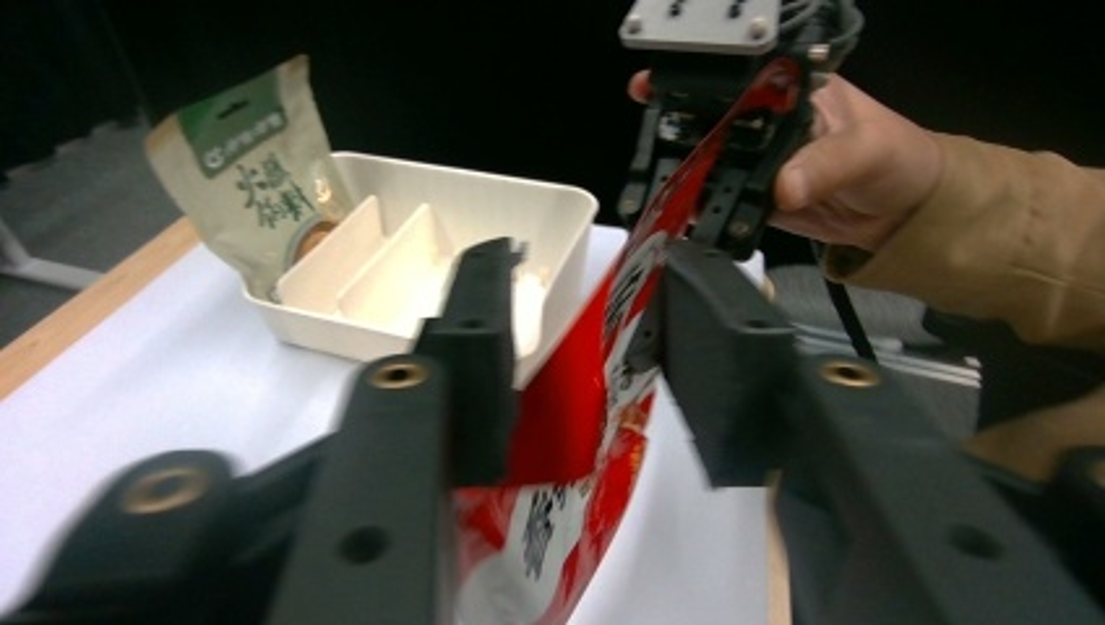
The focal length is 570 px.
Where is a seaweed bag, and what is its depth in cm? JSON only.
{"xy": [241, 157], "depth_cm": 37.6}
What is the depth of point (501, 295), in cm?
9.3
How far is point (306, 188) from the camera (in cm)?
42.6
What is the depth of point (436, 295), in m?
0.46
